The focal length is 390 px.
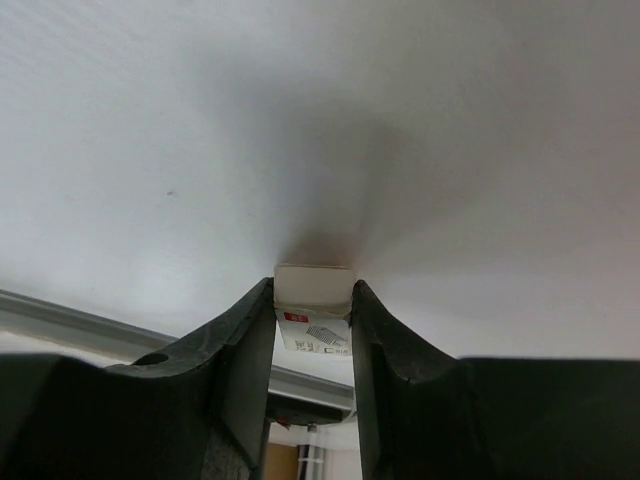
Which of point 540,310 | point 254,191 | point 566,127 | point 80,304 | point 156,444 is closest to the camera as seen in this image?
point 156,444

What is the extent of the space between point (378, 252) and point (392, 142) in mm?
51

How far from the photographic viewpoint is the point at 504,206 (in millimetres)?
114

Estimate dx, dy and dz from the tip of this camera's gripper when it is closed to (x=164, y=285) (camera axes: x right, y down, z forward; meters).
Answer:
(-0.067, 0.002, 0.024)

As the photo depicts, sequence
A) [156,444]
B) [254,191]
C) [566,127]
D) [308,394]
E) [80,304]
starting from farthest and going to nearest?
1. [308,394]
2. [80,304]
3. [254,191]
4. [566,127]
5. [156,444]

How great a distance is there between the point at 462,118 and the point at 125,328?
9.06 inches

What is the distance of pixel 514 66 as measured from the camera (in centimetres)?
7.7

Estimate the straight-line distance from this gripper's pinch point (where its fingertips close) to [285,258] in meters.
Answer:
0.01

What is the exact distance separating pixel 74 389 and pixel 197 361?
0.03 meters

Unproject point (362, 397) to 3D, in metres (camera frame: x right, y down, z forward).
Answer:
(0.010, 0.046, 0.112)

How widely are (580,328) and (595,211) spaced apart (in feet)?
0.32

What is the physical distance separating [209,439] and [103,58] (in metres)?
0.08

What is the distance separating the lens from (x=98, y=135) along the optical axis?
100 mm

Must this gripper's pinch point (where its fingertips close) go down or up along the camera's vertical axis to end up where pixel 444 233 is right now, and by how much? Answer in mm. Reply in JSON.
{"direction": "up", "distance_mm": 20}

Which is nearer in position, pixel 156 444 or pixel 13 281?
pixel 156 444

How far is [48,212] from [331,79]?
0.11 meters

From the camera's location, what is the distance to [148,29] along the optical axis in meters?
0.08

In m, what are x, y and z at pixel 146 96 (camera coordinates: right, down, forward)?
(-0.042, -0.032, 0.089)

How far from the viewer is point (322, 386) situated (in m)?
0.35

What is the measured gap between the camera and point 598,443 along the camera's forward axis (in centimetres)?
3.0

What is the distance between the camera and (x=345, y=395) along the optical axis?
358 millimetres

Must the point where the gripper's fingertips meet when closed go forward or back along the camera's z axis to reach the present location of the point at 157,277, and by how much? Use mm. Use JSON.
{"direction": "forward", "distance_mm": 19}

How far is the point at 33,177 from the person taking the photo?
0.382 feet

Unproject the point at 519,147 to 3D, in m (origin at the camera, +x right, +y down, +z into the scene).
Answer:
(0.046, -0.022, 0.094)

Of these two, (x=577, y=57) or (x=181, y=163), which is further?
(x=181, y=163)

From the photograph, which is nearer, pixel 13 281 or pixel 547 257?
pixel 547 257

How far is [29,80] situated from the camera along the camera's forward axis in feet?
0.29
